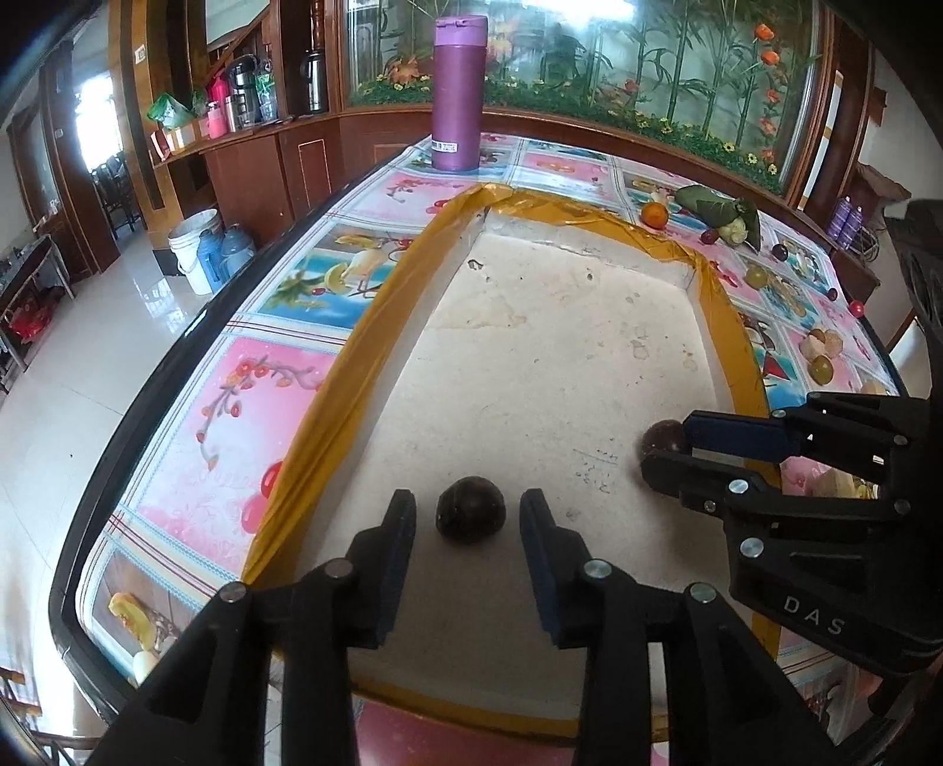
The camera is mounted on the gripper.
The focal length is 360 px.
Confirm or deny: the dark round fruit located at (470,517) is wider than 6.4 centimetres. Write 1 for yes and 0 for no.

0

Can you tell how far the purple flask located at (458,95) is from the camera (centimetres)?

~30.6 centimetres

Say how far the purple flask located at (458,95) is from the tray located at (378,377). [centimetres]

~38.2 centimetres

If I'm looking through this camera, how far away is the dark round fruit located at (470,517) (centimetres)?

~11.9 centimetres

